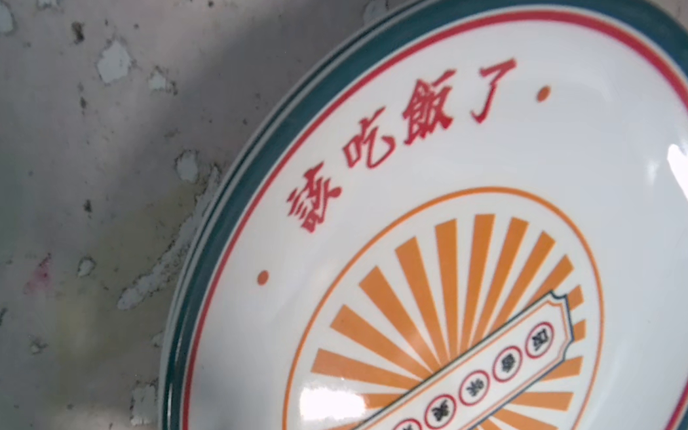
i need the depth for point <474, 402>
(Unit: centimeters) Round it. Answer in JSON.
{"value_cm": 14}
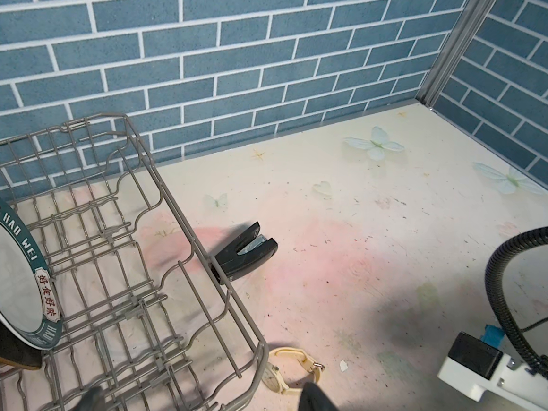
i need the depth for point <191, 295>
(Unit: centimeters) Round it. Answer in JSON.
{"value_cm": 41}
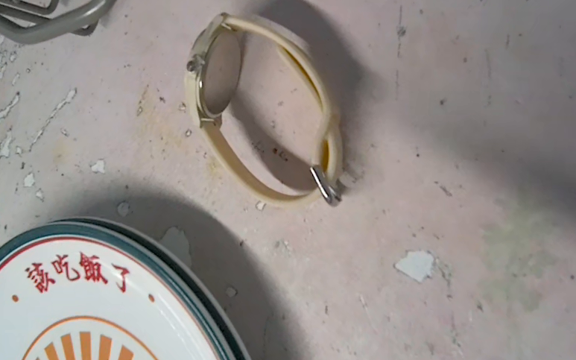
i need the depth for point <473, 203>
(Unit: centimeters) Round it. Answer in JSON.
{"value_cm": 17}
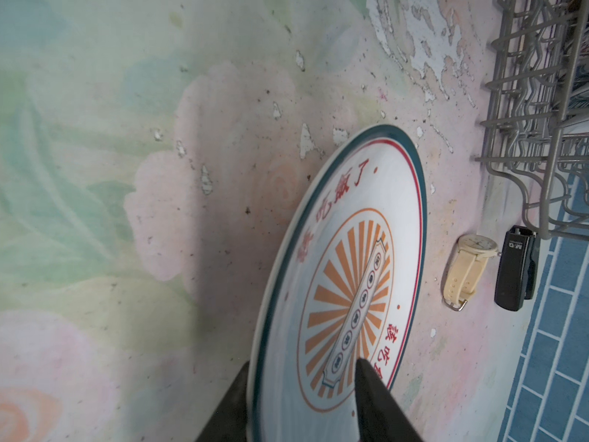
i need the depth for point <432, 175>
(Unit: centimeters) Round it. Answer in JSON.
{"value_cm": 21}
